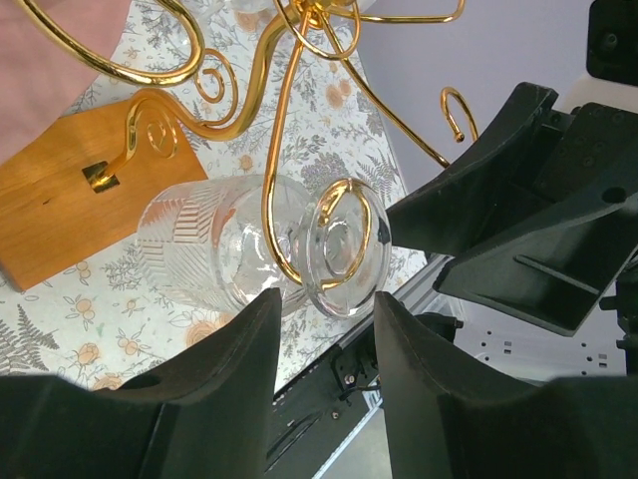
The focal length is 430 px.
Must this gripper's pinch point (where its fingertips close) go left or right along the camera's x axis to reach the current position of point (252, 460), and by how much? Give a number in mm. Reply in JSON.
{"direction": "left", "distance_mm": 18}

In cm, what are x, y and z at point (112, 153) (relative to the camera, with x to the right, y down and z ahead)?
(-20.0, -8.3, 42.0)

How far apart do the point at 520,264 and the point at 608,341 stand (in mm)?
429

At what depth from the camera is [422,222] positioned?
0.672 feet

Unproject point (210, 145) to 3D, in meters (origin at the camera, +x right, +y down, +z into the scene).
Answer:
(-0.130, -0.114, 0.523)

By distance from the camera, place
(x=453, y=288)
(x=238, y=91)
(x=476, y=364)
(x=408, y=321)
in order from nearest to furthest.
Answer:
(x=476, y=364) → (x=408, y=321) → (x=453, y=288) → (x=238, y=91)

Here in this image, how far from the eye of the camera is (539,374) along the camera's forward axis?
494 mm

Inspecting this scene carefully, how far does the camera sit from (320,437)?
56.7 cm

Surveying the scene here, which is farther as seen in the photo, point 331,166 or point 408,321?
point 331,166

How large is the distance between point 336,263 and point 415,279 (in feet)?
2.10

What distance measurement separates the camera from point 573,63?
25.14 inches

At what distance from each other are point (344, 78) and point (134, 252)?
1.561 feet

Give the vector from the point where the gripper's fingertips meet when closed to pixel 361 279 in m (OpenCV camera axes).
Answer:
(0.014, -0.004, 0.023)

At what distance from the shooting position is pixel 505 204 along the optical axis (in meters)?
0.22

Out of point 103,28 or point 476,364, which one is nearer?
point 476,364

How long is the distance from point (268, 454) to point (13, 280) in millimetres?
331

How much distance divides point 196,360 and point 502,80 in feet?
2.52

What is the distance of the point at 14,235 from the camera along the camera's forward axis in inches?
13.95

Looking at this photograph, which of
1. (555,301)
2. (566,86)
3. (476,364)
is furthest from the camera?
(566,86)

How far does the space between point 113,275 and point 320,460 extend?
1.167ft

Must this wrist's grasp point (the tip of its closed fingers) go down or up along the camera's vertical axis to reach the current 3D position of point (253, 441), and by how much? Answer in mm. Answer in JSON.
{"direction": "down", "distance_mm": 25}

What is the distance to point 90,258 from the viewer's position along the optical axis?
0.41 m

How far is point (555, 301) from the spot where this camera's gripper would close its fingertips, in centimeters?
11.4

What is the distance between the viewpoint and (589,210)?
16.6 centimetres

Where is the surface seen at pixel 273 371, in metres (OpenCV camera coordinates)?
(-0.013, 0.039, 0.126)

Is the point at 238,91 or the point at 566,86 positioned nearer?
the point at 238,91

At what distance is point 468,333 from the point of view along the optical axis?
55.4cm
